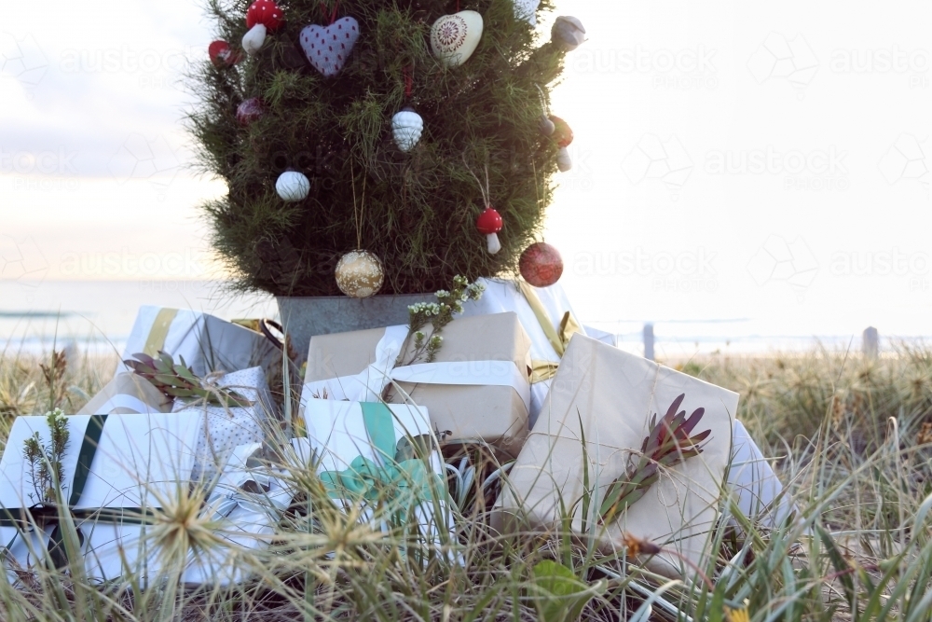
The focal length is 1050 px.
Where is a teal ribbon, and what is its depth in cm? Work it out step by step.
Position in the image: (386, 475)
Endpoints: (360, 403), (414, 503)
Span in the image = sqrt((414 - 360)^2 + (503 - 403)^2) = 114 px
Real span: about 12.7 cm
Distance = focal length * real span / span in the image = 1050 * 12.7 / 114 = 117.0 cm
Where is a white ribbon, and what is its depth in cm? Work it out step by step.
Position in the image: (417, 373)
Endpoints: (305, 386), (525, 375)
Span in the image = sqrt((525 - 305)^2 + (386 - 375)^2) = 220 px
Real span: about 29.0 cm
Distance = focal length * real span / span in the image = 1050 * 29.0 / 220 = 138.4 cm
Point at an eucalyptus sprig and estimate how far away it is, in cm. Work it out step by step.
Position in the image: (655, 458)
Endpoints: (598, 521), (699, 408)
Span in the image = sqrt((699 - 598)^2 + (521 - 408)^2) = 152 px
Real span: about 17.1 cm
Distance = focal length * real span / span in the image = 1050 * 17.1 / 152 = 118.1 cm
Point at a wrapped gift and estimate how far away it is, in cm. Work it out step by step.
Position in the image: (620, 445)
Endpoints: (521, 450), (728, 460)
Span in the image = sqrt((728 - 521)^2 + (460 - 450)^2) = 207 px
Real span: about 24.0 cm
Distance = focal length * real span / span in the image = 1050 * 24.0 / 207 = 121.7 cm
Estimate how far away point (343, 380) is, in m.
1.431
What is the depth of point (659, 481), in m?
1.200
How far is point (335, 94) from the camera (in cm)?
144.5
